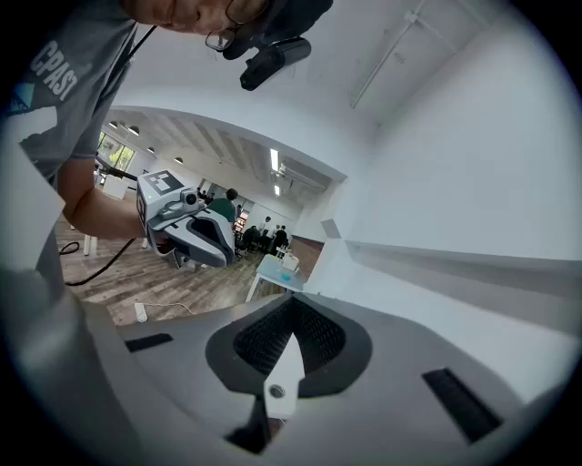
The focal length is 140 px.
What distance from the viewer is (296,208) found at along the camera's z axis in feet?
17.102

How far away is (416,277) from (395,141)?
108.6 cm

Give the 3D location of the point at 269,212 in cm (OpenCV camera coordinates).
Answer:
(-82.1, -59.9, 511.0)

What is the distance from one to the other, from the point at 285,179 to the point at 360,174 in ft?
9.948

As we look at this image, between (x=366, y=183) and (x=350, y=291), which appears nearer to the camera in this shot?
(x=350, y=291)

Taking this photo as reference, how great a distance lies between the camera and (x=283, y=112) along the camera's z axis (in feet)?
4.090

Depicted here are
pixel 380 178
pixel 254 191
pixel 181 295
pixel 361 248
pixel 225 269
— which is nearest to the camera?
pixel 380 178

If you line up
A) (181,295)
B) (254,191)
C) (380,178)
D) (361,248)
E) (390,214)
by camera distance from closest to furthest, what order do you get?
(390,214) < (380,178) < (361,248) < (181,295) < (254,191)

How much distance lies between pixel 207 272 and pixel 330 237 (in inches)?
94.64

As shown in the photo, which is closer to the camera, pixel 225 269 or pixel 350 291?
pixel 350 291

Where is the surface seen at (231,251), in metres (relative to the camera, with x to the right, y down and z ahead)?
(-0.086, 0.033, 0.186)

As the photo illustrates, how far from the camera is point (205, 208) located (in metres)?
0.239

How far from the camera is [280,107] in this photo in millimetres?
1243

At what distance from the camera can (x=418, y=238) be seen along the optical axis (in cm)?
45.6

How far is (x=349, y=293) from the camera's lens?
1014 millimetres

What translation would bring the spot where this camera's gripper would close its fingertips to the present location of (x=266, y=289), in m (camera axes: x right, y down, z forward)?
(-0.548, 1.342, 2.822)

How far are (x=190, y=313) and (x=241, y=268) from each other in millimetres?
2264

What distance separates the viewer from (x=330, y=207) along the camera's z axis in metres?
1.425

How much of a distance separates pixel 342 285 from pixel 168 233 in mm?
1300

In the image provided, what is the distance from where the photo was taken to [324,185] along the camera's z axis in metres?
3.125

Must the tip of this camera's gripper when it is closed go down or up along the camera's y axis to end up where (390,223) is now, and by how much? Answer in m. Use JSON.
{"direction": "up", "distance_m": 0.081}

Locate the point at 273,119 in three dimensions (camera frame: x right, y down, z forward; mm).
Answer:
(-194, -1164, 1238)

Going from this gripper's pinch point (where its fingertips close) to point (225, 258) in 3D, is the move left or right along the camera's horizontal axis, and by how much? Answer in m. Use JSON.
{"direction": "left", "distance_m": 0.083}

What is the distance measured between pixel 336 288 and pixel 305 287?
48.5cm

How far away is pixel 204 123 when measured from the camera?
4.312ft

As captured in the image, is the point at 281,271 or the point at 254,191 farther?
the point at 254,191

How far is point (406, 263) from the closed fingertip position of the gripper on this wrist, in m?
0.843
